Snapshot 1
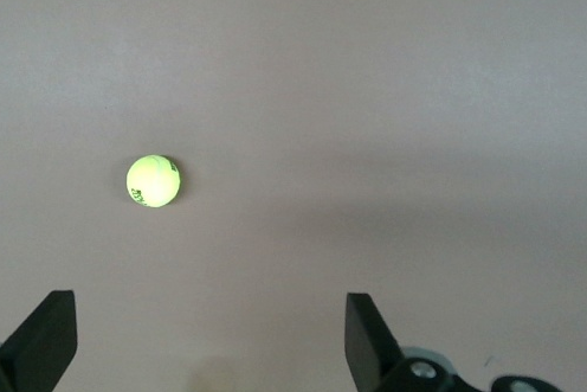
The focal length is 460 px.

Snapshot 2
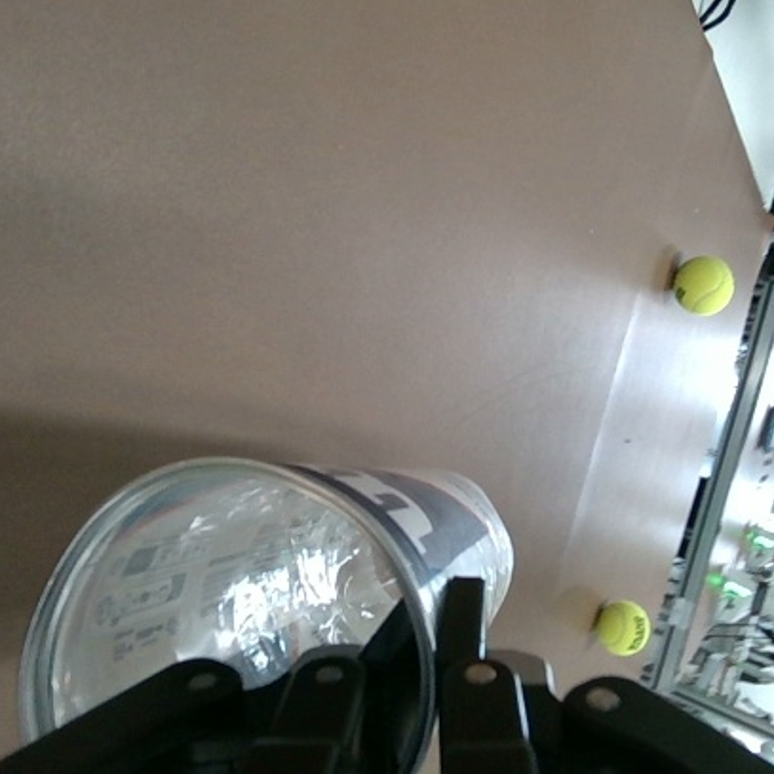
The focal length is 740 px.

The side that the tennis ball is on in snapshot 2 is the right.
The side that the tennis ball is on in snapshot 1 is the left.
